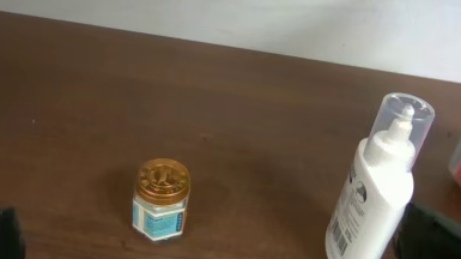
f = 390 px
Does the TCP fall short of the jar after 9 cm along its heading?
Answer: Yes
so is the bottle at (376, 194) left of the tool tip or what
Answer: No
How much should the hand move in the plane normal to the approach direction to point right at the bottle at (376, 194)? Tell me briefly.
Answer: Move 9.8 cm right and 8.6 cm down.
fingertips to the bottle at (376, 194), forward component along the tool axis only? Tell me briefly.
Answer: 10.9 cm or so.
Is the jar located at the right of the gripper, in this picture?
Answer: No
